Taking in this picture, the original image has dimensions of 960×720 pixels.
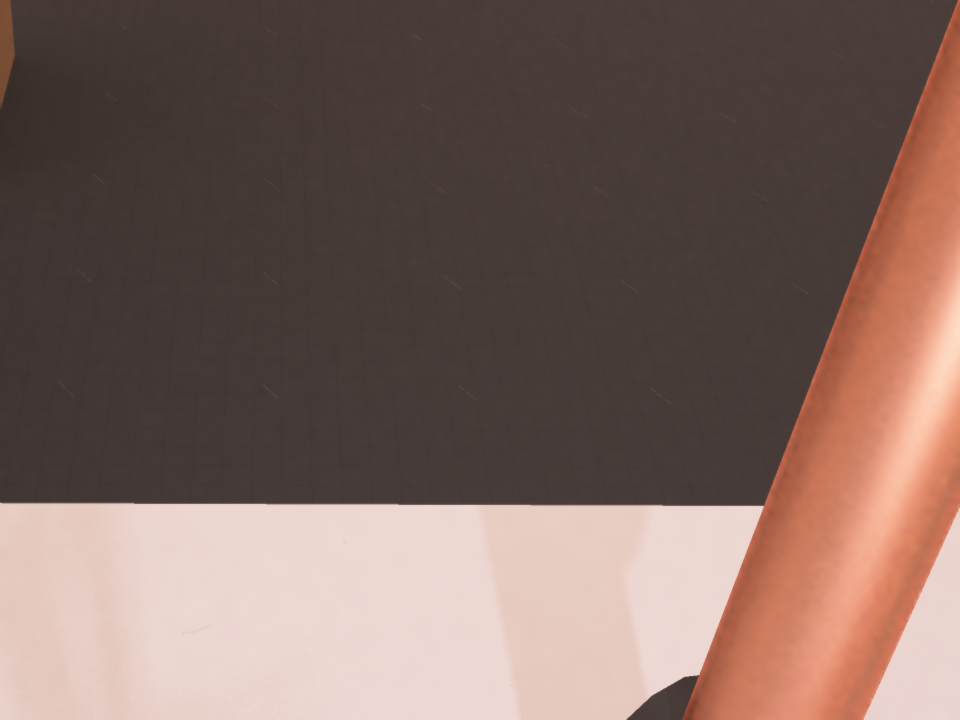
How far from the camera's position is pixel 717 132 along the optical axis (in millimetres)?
2643

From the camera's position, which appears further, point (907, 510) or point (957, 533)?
point (957, 533)

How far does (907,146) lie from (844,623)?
0.121 meters

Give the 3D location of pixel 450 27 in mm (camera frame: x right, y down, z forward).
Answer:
(-49, -549, 2851)

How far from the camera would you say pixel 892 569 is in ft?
1.395

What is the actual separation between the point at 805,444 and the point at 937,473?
0.108 ft

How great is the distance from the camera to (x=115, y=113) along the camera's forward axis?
2.525 meters

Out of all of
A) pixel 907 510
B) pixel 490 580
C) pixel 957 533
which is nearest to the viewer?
pixel 907 510

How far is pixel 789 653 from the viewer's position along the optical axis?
0.441 m

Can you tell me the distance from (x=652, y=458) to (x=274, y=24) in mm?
1168

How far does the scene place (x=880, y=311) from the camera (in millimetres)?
400

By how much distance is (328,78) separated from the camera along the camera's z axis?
2671 millimetres

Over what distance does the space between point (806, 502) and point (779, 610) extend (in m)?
0.032

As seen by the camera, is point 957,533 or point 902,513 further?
point 957,533

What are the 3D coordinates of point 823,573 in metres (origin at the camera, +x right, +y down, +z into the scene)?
(0.085, 0.053, 0.428)

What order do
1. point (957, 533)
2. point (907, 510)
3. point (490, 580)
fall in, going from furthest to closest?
point (957, 533)
point (490, 580)
point (907, 510)

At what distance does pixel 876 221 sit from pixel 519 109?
226.7cm

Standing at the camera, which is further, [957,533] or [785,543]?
[957,533]

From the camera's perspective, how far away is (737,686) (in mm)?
454

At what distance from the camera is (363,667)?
0.715 meters

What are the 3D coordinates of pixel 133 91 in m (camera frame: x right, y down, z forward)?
(-0.518, -0.402, 2.582)

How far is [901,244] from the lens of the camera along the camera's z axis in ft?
1.288

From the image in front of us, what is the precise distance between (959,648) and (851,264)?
166.6cm
